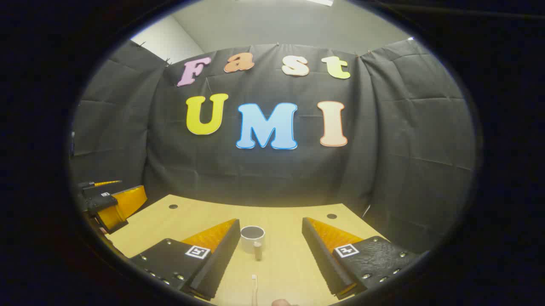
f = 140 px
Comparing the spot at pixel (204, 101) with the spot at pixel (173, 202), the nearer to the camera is the spot at pixel (173, 202).
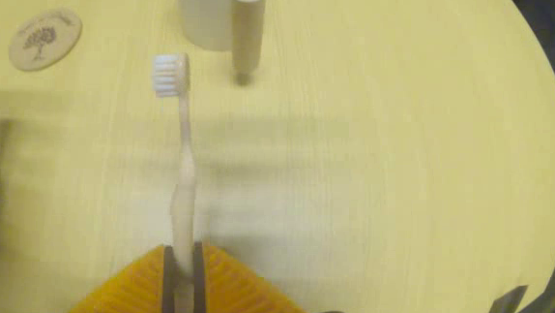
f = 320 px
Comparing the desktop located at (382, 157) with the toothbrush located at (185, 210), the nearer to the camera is the toothbrush.
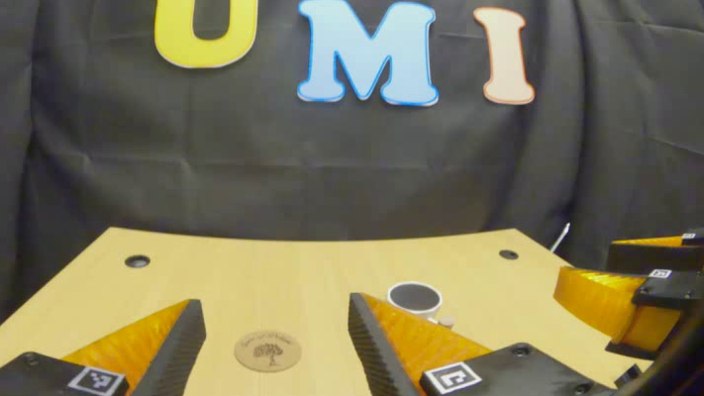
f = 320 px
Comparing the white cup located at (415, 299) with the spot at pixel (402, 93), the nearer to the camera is the white cup located at (415, 299).
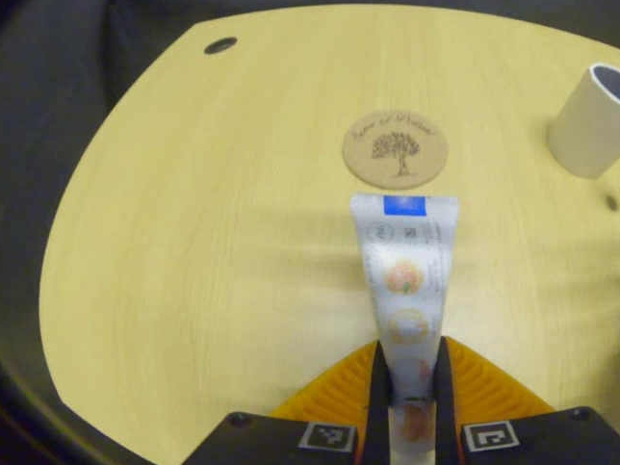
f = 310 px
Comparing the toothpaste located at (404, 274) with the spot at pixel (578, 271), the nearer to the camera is the toothpaste located at (404, 274).
